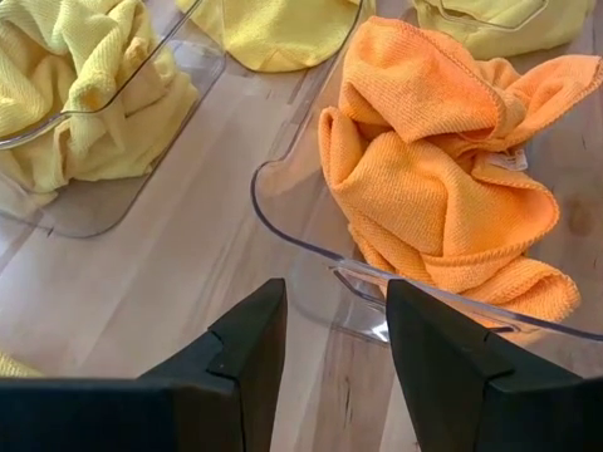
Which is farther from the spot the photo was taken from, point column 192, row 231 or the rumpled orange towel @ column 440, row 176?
Point column 192, row 231.
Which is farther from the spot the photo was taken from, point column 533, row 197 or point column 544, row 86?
Point column 544, row 86.
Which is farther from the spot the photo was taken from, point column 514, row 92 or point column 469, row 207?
Point column 514, row 92.
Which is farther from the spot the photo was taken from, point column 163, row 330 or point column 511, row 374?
Point column 163, row 330.
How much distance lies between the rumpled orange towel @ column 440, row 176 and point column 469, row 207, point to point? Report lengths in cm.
Around 2.4 centimeters.
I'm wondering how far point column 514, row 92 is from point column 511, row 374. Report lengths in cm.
Around 28.6 centimeters.
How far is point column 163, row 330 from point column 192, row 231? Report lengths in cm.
Around 7.4 centimeters.
